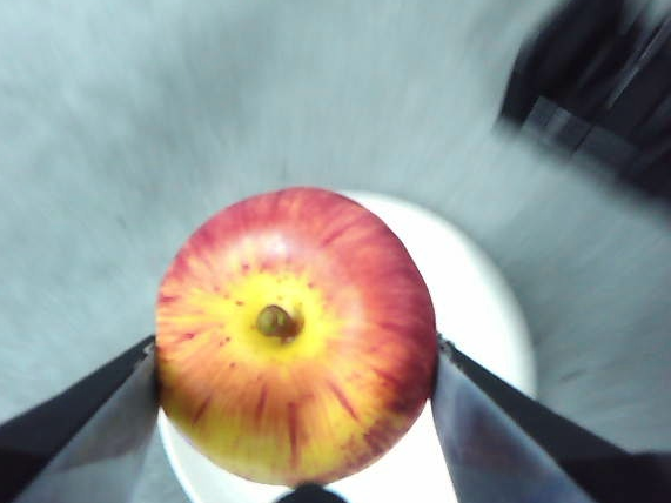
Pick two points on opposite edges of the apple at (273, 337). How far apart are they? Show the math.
Actual size ≈ 6.2 cm
Opposite edges: (157, 346), (435, 326)
Apparent size = sqrt((435 - 157)^2 + (346 - 326)^2) = 279 px
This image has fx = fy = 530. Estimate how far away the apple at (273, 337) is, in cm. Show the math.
Distance from the camera = focal length * actual size / apparent size = 530 * 6.2 / 279 = 11.8 cm
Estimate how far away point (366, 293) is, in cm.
11.2
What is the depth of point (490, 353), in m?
0.29
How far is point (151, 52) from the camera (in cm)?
41.1
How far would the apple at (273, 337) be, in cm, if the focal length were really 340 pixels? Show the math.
Distance from the camera = focal length * actual size / apparent size = 340 * 6.2 / 279 = 7.6 cm
